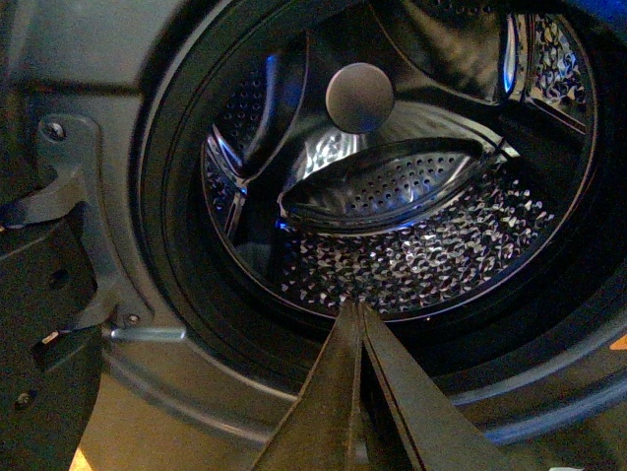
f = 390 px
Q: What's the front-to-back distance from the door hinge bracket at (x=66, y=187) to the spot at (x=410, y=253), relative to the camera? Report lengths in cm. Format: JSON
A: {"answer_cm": 47}
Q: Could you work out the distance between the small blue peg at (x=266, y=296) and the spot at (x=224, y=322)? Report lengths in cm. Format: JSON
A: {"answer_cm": null}
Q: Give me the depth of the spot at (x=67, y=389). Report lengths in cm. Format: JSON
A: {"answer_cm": 24}
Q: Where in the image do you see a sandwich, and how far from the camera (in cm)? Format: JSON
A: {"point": null, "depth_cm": null}
